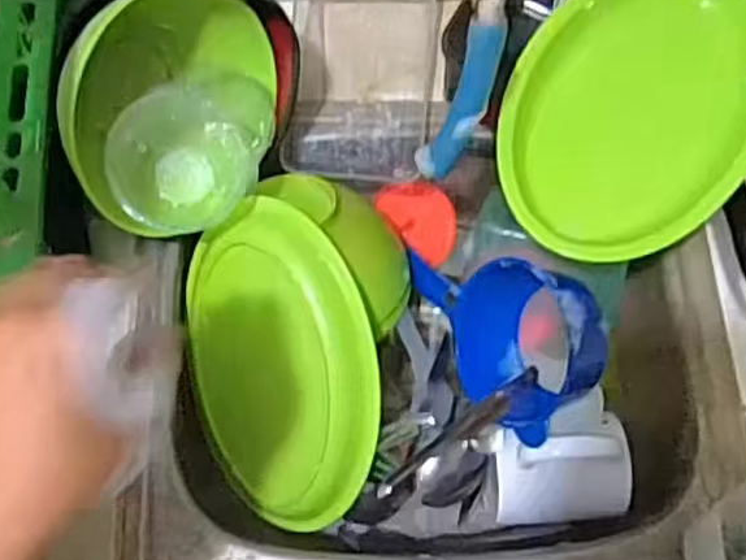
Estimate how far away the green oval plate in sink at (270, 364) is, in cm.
61.6
